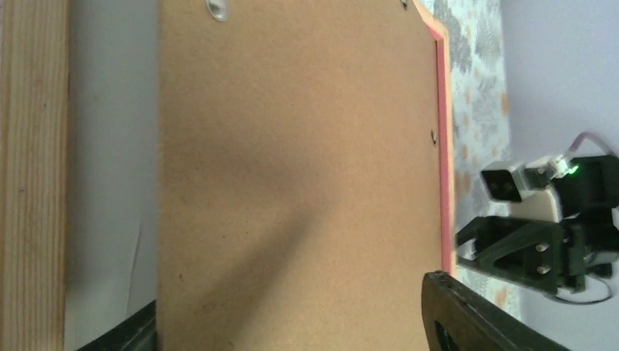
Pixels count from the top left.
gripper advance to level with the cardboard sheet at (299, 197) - 3.1 inches
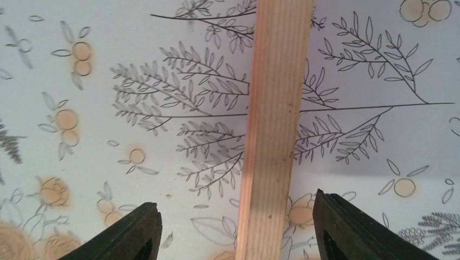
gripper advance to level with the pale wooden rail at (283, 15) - 1.3 inches
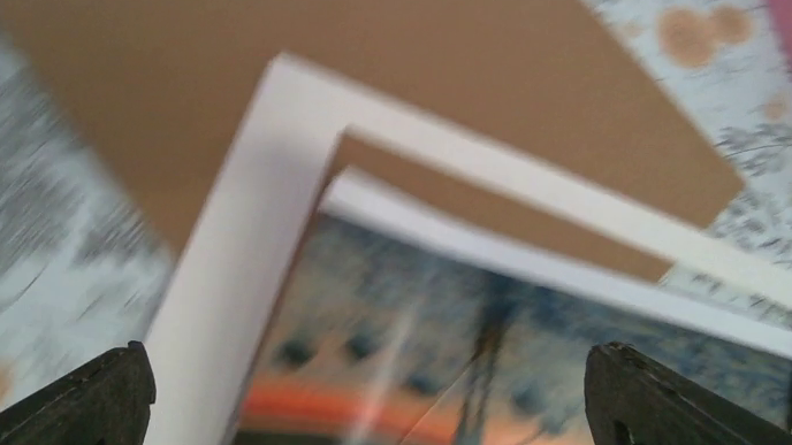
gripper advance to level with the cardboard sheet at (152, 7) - 8.7 inches
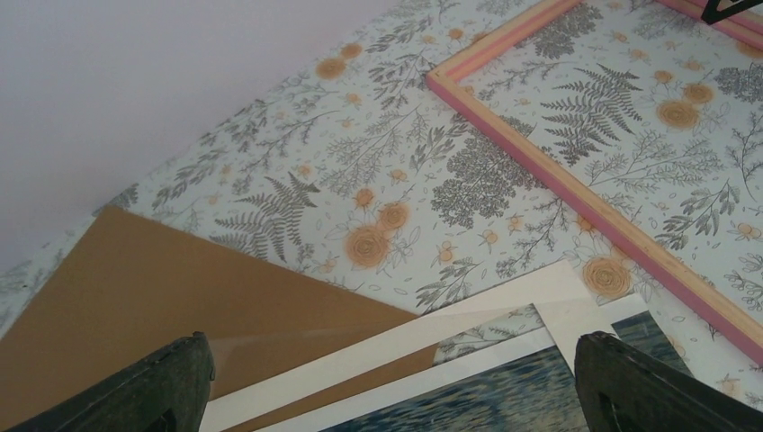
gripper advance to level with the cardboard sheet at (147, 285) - 9.8 inches
